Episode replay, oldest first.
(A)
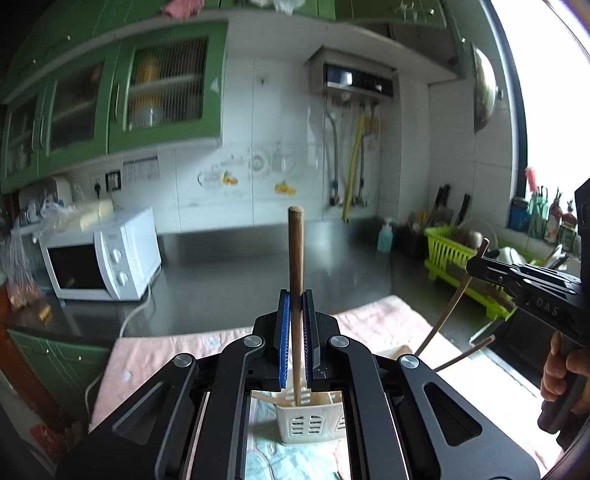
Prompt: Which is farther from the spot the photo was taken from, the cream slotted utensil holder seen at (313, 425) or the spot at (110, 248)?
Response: The spot at (110, 248)

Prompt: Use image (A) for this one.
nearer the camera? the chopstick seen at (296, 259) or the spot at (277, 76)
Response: The chopstick seen at (296, 259)

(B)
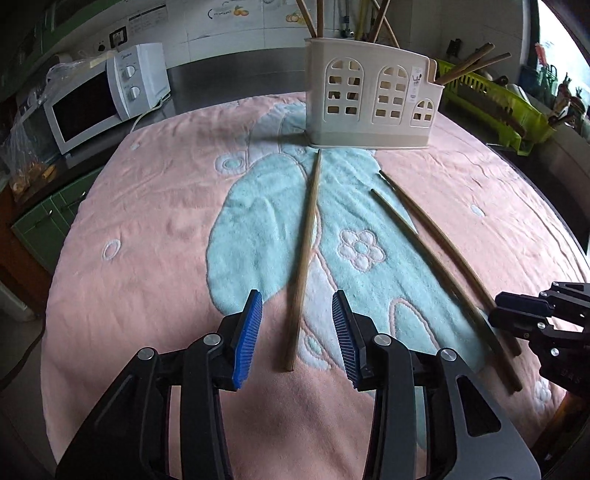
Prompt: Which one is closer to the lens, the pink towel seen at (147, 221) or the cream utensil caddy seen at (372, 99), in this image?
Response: The pink towel

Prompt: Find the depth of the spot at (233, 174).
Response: 238 mm

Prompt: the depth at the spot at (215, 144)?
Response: 290 mm

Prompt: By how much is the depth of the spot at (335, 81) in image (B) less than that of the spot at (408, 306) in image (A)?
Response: 370 mm

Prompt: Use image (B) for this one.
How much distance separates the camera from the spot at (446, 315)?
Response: 134 mm

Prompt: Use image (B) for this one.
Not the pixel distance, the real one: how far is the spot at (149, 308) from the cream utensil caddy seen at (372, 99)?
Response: 309 mm

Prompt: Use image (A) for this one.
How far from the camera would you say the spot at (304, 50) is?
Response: 684 mm

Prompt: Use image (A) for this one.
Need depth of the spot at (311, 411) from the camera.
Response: 197 mm

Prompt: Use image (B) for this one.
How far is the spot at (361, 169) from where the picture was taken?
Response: 245 mm

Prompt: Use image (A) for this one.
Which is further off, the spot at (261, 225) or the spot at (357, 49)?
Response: The spot at (261, 225)

